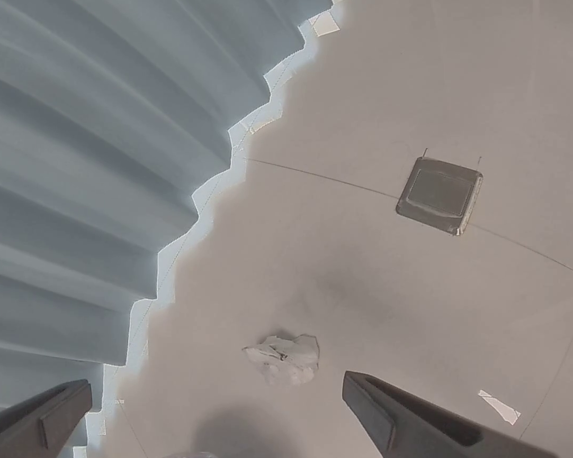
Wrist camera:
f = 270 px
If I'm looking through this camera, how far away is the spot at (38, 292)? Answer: around 44.7 centimetres
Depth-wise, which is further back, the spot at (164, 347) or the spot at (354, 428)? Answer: the spot at (164, 347)
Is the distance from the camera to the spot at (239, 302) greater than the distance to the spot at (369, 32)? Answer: no
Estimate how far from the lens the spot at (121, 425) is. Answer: around 55.9 centimetres
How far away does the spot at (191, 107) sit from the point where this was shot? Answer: around 57.5 centimetres
